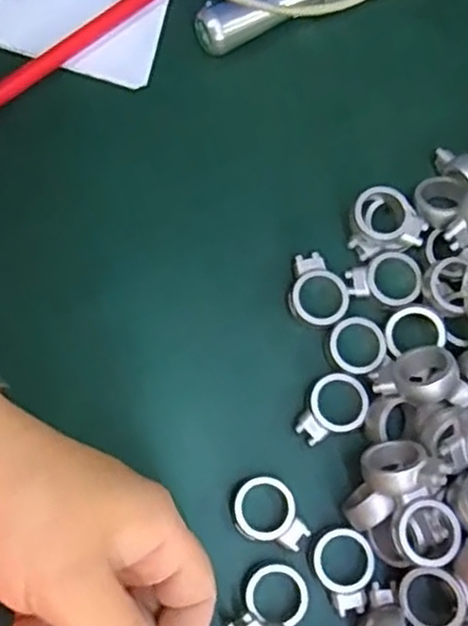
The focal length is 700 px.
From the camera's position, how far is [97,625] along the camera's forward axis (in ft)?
0.683

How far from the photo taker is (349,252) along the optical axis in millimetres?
328

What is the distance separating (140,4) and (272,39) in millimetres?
68

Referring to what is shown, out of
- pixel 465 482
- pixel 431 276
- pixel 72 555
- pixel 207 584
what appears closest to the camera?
pixel 72 555

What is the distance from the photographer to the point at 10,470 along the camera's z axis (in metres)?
0.209

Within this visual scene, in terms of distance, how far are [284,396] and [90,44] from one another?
0.642 feet

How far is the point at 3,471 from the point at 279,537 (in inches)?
5.06

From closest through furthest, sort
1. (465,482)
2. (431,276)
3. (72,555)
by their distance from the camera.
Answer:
(72,555) < (465,482) < (431,276)

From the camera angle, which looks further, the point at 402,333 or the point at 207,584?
the point at 402,333

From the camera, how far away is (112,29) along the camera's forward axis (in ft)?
1.125

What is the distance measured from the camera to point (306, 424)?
0.304 m

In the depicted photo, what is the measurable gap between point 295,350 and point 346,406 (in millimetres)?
33

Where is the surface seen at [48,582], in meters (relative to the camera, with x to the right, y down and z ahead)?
(-0.055, 0.080, 0.204)

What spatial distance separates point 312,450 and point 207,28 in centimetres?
20.2

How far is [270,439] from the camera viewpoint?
0.999 feet

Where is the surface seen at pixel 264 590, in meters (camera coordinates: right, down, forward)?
(0.012, 0.113, 0.285)

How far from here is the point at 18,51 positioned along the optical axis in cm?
33.8

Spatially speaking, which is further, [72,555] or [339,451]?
[339,451]

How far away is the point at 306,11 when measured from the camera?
35.0cm

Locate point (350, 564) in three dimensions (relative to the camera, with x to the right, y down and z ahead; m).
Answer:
(0.048, 0.104, 0.292)

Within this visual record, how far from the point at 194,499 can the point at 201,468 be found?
0.53 inches

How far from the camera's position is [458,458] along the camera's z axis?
0.912ft

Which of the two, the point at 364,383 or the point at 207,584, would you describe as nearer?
the point at 207,584
